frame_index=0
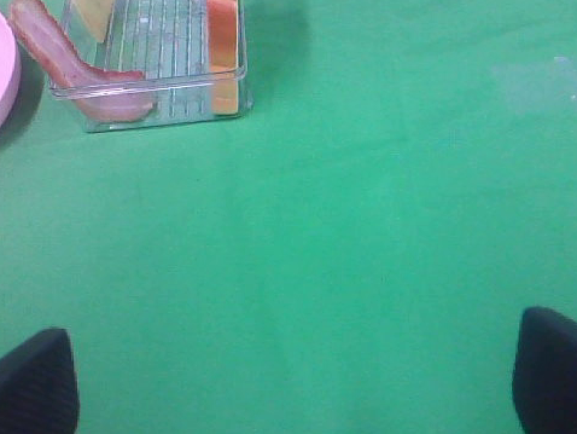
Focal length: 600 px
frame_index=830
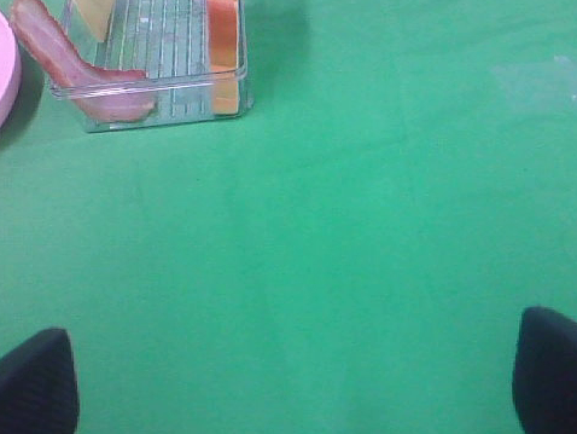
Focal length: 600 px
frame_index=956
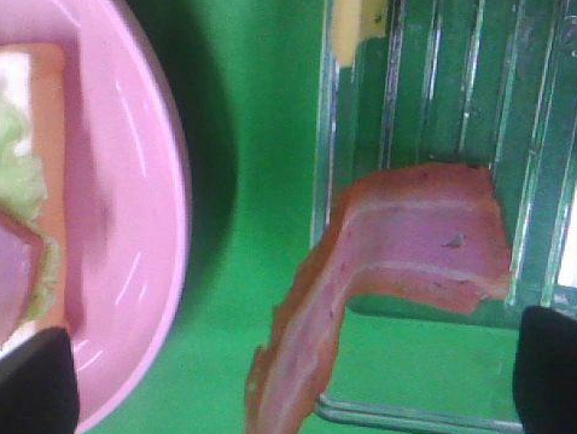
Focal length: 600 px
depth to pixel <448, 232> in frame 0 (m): 0.368
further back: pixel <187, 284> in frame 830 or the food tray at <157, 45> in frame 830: food tray at <157, 45> in frame 830
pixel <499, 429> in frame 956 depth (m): 0.164
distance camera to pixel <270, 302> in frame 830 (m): 0.352
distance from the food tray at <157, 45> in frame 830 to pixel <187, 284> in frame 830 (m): 0.214
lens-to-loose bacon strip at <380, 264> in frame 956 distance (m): 0.196
